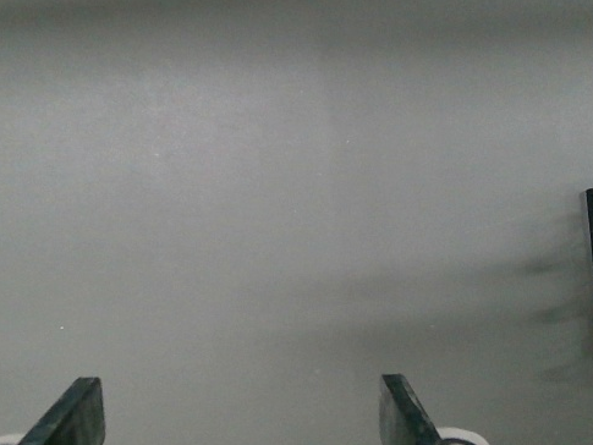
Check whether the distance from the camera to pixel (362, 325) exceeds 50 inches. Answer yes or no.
No
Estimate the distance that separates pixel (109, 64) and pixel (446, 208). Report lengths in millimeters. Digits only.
446
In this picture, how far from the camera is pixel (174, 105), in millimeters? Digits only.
565
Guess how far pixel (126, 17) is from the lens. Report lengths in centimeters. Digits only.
55.3
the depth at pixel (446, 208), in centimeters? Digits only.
59.5
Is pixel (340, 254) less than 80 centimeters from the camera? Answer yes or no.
Yes
